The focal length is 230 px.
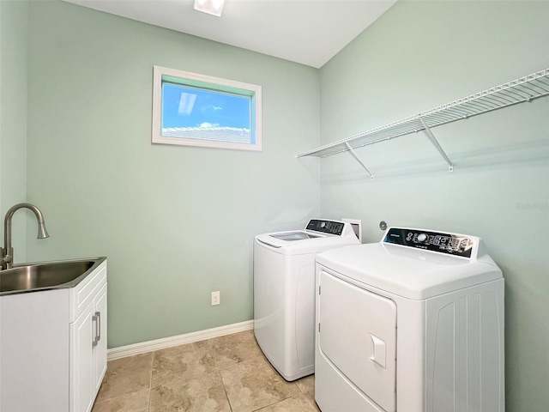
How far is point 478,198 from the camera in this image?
1.24 m

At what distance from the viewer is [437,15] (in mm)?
1438

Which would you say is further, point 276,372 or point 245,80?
point 245,80

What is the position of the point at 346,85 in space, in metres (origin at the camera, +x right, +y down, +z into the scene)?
(0.70, -1.16, 2.21)

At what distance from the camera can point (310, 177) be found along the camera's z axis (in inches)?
101

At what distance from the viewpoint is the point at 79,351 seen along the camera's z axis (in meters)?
1.16

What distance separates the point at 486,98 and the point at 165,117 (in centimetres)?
223

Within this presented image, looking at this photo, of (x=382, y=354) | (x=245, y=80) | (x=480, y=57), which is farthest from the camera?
(x=245, y=80)

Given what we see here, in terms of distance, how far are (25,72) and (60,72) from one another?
0.19 meters

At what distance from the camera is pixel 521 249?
1.09 metres

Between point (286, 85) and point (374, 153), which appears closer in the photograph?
point (374, 153)

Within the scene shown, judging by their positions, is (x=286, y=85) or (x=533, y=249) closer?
(x=533, y=249)

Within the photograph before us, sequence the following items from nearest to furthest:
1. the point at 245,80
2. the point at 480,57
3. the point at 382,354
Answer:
1. the point at 382,354
2. the point at 480,57
3. the point at 245,80

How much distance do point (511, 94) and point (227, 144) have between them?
190 centimetres

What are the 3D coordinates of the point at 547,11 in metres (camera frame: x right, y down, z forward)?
(1.20, -0.85, 1.01)

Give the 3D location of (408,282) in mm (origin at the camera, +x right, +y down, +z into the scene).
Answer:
(504, 288, 862)

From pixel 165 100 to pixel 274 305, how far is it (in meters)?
1.98

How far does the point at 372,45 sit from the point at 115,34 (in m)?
2.10

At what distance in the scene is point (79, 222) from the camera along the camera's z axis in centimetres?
173

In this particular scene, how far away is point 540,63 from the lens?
1.03 meters

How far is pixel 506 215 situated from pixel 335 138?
152cm

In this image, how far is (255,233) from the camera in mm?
2283

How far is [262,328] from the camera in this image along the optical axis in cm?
191
